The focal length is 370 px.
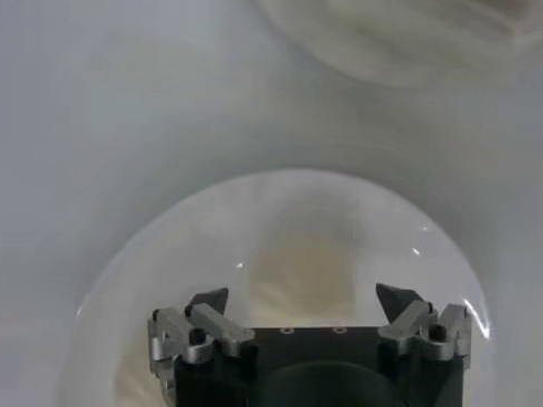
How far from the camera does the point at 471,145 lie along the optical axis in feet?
0.96

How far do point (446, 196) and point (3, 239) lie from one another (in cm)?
31.5

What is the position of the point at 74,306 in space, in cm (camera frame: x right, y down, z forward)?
(-12.9, 6.8, 24.6)

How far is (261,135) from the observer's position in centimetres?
26.5

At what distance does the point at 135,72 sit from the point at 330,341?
8.25 inches

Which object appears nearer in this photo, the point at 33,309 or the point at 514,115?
the point at 33,309

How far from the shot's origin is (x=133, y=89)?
25.0cm

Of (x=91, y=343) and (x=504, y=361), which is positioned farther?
(x=504, y=361)

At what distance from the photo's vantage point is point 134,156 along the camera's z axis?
0.25 metres

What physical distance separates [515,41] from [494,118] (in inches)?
2.68

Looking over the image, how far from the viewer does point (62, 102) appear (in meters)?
0.24

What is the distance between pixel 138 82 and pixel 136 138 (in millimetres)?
38

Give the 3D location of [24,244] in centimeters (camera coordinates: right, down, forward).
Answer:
(-15.7, 2.7, 24.0)

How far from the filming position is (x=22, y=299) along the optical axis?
241 millimetres

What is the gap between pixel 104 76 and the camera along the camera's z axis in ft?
0.81

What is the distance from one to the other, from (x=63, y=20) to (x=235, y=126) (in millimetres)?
127

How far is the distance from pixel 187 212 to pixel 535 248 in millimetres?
291

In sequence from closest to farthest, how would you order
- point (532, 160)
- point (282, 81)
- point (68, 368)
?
point (68, 368)
point (282, 81)
point (532, 160)

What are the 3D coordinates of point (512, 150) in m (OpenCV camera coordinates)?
(0.203, -0.044, 0.297)

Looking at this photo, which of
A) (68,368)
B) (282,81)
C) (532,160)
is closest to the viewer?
(68,368)

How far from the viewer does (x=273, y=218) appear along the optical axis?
10.00 inches

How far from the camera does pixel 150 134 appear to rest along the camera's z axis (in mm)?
252

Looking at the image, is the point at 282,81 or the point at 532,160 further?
the point at 532,160
